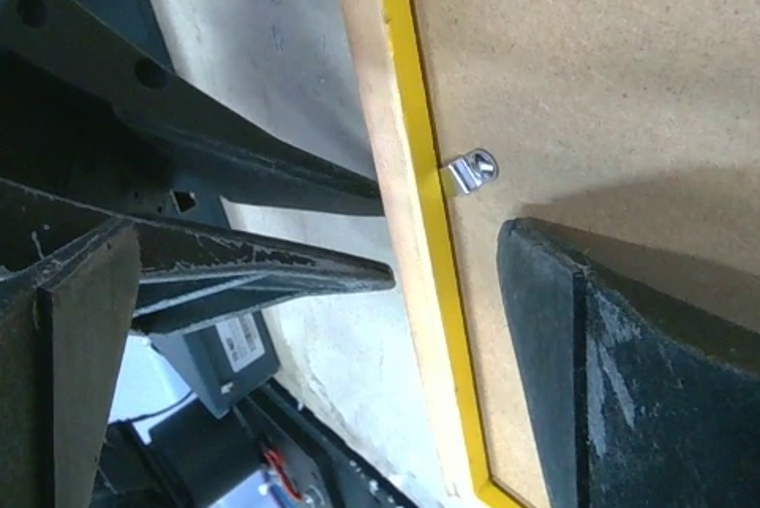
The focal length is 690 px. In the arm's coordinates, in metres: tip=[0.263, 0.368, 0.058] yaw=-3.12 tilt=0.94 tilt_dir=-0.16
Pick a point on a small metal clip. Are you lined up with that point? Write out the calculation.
Small metal clip: pixel (473, 168)
Spot straight below the gripper: (437, 166)
Gap right in the image ≈ 0.009 m
Gap up in the image ≈ 0.006 m
Image right, in the arm's axes = (cos(yaw), sin(yaw)) = (cos(-3.12), sin(-3.12)) = (-1.000, -0.022)
Image up, in the arm's axes = (-sin(yaw), cos(yaw)) = (0.022, -1.000)
Move = gap right × image right + gap up × image up = 0.009 × (-1.000, -0.022) + 0.006 × (0.022, -1.000) = (-0.009, -0.006) m
Goal = tip + move = (0.263, 0.368) + (-0.009, -0.006) = (0.254, 0.362) m
Distance to move = √((-0.009)² + (-0.006)²) = 0.011 m
Lined up (within 0.02 m)? 0.011 < 0.02, so yes
